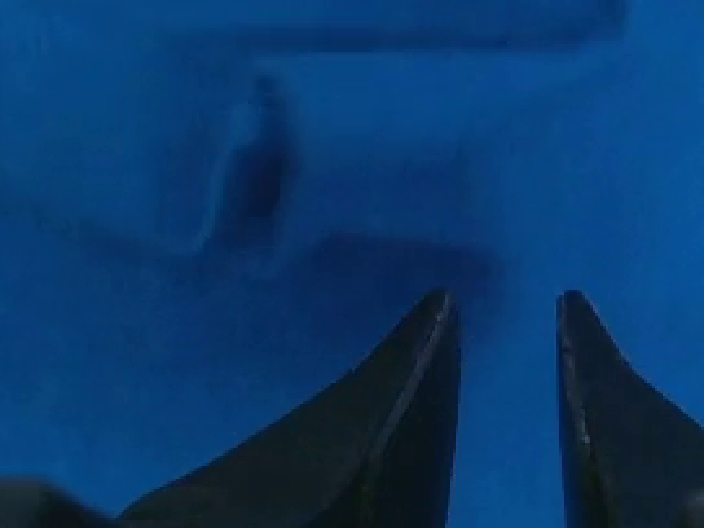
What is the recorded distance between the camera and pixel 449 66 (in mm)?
153

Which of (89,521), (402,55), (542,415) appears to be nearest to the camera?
(89,521)

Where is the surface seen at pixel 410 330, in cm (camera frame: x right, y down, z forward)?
(0.8, 0.8, 12.9)

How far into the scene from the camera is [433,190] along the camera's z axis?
15.9 cm

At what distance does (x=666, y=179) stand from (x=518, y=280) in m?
0.03

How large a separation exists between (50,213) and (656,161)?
0.09 m

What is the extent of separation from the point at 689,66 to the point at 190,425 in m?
0.10

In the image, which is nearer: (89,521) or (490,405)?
(89,521)

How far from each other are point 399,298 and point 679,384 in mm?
53

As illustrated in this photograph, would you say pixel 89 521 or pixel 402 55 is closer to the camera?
pixel 89 521

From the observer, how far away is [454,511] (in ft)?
0.58

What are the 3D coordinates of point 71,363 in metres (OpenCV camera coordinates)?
(-0.041, 0.014, 0.163)

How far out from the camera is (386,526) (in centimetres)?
8.7

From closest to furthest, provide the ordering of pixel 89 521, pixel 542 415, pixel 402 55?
pixel 89 521
pixel 402 55
pixel 542 415

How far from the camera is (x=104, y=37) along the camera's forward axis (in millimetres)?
148

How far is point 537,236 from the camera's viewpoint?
16.3cm

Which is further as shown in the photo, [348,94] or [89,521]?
[348,94]

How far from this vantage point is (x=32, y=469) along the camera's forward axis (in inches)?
6.57

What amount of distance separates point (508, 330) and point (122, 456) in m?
0.06

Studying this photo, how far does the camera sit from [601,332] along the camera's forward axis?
123 millimetres

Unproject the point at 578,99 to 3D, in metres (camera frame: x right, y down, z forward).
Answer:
(0.036, -0.026, 0.157)

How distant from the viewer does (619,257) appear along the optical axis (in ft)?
0.54
